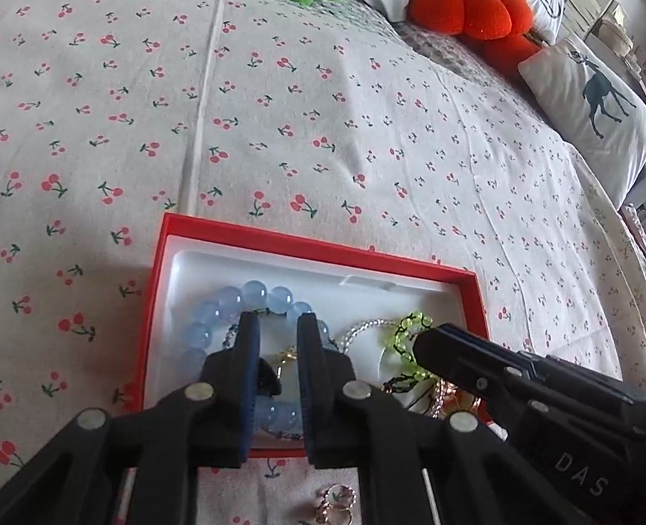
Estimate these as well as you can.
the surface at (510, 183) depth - 15.6 inches
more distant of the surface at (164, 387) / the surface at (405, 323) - the surface at (405, 323)
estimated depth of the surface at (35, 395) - 4.3 inches
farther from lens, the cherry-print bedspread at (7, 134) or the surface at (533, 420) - the cherry-print bedspread at (7, 134)
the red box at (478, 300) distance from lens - 7.6 inches
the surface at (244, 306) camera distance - 5.6 inches
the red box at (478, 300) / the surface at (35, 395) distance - 9.3 inches
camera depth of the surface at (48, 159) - 6.1 inches
